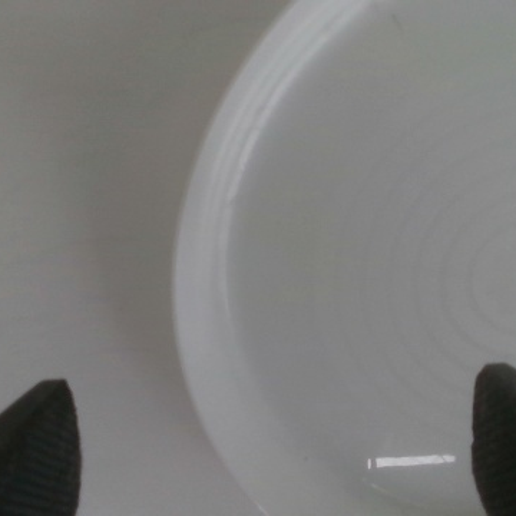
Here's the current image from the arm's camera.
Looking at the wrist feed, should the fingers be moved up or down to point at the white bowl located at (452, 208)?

up

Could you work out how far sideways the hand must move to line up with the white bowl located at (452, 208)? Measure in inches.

1.8 inches right

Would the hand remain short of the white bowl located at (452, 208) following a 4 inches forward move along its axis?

no

